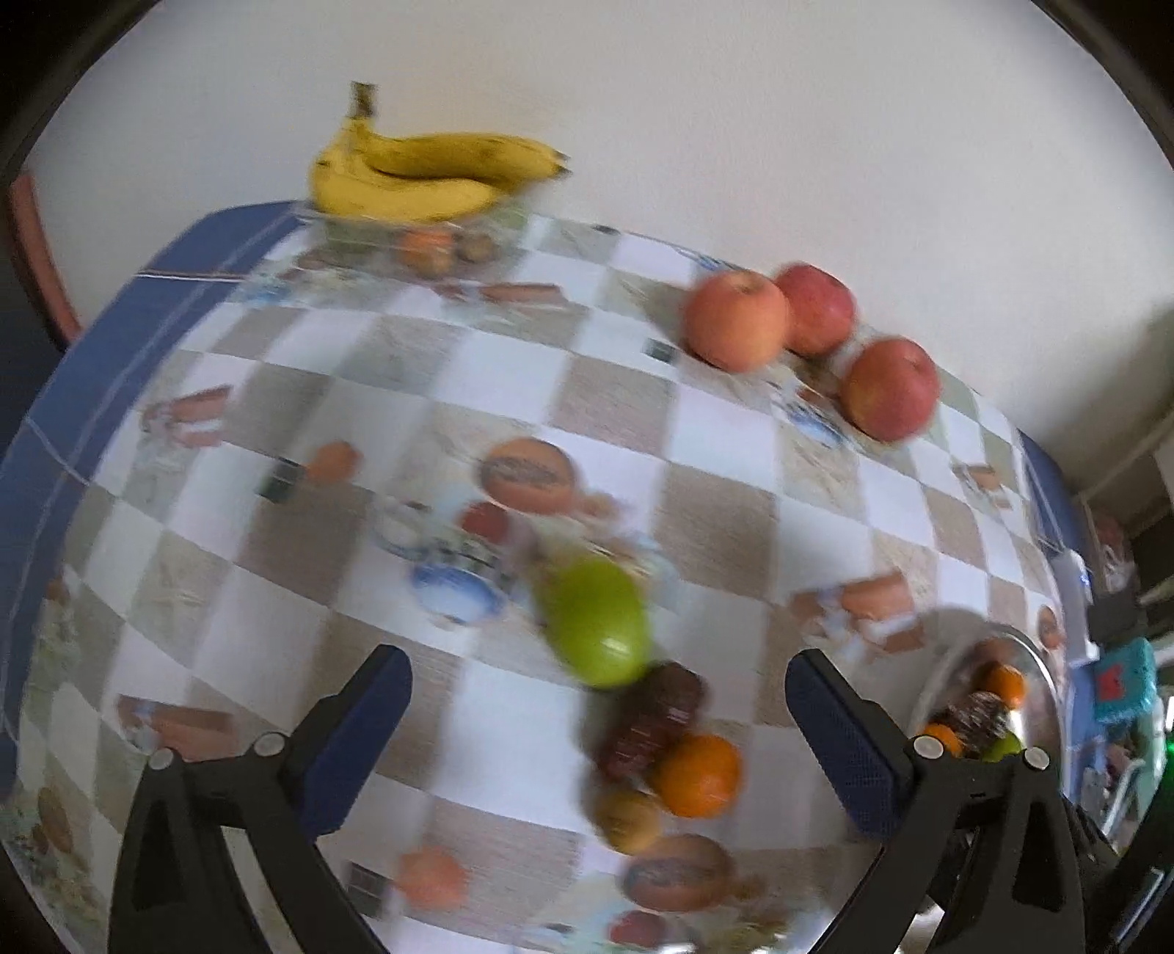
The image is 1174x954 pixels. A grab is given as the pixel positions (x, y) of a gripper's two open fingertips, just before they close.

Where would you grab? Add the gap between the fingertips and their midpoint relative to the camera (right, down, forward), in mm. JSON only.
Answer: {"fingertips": [[671, 297], [795, 350]], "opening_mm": 90, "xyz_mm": [92, -126, 267]}

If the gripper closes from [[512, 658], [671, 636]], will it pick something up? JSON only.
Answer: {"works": true}

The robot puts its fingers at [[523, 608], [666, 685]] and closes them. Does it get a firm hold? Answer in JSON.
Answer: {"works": false, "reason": "finger_hits_object"}

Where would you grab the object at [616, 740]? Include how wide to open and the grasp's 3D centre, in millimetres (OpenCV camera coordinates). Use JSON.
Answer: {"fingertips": [[570, 739], [710, 708]], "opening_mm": 61, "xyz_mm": [20, 86, 170]}

